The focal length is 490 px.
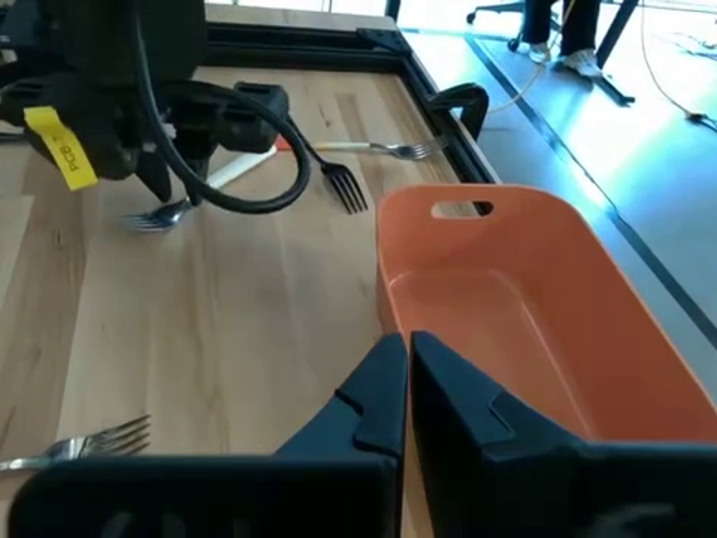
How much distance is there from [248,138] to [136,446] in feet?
0.616

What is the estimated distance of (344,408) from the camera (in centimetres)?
6.9

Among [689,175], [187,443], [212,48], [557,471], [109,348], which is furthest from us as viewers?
[689,175]

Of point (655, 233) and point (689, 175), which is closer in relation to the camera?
point (655, 233)

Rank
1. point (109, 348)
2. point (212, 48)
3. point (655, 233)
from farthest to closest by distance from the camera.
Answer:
point (655, 233)
point (212, 48)
point (109, 348)

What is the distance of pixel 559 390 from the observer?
1.056 ft

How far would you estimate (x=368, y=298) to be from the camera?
357mm

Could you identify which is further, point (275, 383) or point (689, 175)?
point (689, 175)

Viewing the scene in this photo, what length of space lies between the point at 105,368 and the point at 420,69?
486mm

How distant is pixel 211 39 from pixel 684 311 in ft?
5.906

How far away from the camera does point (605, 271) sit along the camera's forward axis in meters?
0.300

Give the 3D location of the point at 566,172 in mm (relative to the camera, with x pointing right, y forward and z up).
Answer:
(957, 2217, 442)

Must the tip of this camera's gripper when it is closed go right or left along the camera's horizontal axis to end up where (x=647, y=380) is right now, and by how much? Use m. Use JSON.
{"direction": "right", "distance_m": 0.149}

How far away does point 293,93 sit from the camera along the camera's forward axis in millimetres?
536

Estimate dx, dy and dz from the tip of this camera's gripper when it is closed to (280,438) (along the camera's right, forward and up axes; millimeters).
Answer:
(-56, 167, -78)

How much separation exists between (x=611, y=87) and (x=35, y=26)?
121.96 inches

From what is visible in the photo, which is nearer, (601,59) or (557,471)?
(557,471)

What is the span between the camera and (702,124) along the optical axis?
9.077 ft

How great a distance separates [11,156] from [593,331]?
464 mm

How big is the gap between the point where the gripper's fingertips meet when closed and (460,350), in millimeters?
238

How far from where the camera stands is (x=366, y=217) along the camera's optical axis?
416 mm

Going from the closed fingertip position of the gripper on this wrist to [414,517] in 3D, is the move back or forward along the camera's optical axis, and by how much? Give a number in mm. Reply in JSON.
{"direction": "forward", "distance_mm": 150}

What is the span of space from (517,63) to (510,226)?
2.956 meters

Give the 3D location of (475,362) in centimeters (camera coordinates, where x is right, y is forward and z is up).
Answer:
(8.0, 33.1, -6.4)

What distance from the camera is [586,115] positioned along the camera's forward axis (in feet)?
8.596

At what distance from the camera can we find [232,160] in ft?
1.422

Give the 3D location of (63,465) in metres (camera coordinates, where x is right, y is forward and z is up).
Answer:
(-0.022, 0.035, -0.014)
